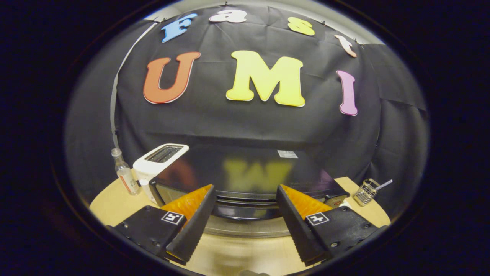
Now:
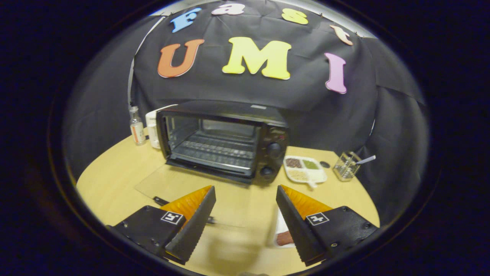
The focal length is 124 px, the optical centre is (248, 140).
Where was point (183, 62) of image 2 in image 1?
[175, 83]
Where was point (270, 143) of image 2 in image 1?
hidden
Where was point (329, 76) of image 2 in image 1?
[342, 98]
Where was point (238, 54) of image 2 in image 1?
[244, 74]
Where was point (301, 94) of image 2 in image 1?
[317, 122]
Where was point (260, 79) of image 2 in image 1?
[271, 108]
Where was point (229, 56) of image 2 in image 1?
[234, 77]
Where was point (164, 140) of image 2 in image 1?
hidden
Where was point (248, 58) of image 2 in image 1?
[257, 80]
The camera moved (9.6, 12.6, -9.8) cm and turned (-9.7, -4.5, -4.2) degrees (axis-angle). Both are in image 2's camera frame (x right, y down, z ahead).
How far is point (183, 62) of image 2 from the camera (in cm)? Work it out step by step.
In image 1: (175, 83)
Lens distortion: too large to triangulate
Estimated depth ≈ 49.7 cm
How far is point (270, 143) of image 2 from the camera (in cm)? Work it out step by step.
In image 1: hidden, so can't triangulate
Estimated depth ≈ 25.7 cm
